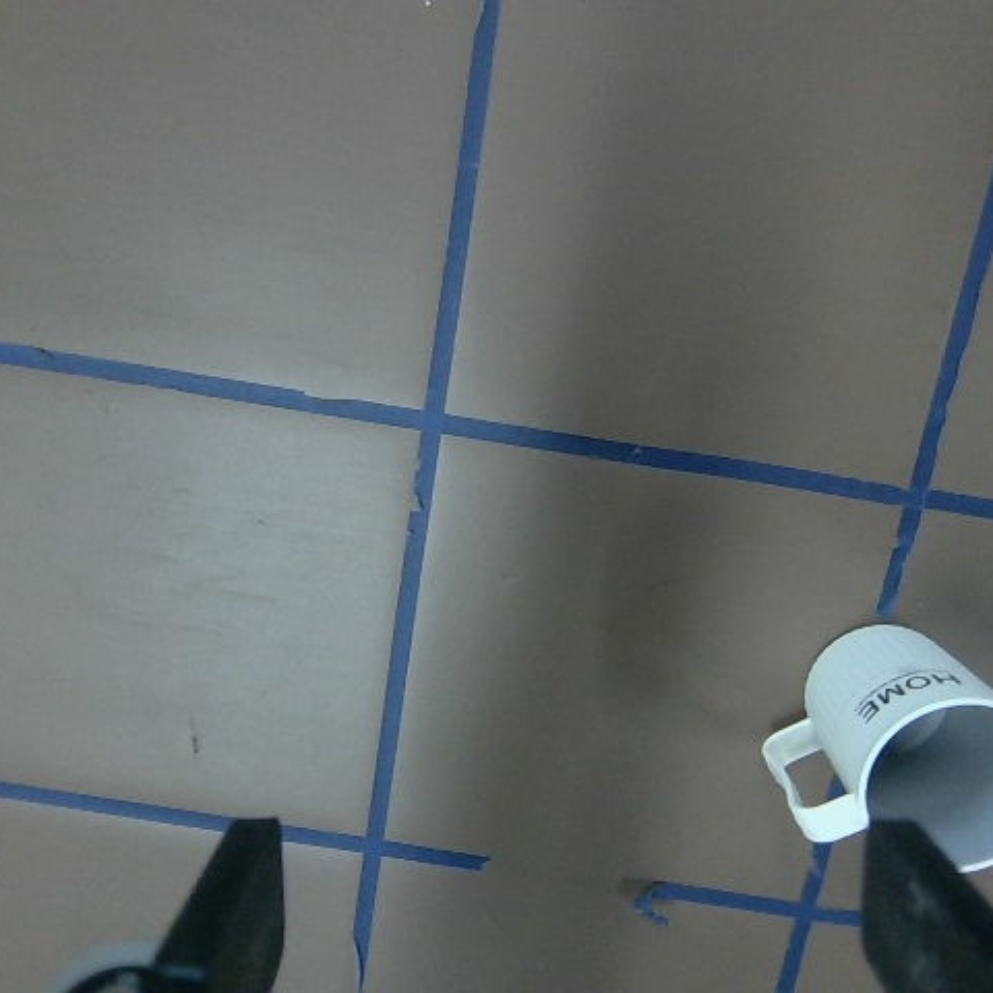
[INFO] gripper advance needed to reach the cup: 314 mm.
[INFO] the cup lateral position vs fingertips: Right by 203 mm.
